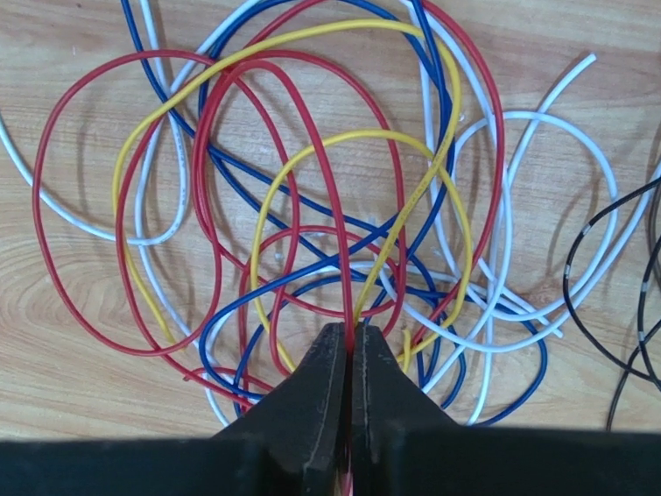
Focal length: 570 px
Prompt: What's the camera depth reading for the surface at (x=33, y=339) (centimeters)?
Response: 20.1 centimetres

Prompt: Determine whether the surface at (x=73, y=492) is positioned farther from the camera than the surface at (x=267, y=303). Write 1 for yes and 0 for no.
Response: 0

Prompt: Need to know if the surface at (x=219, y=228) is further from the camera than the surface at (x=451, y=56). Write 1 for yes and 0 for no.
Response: 1

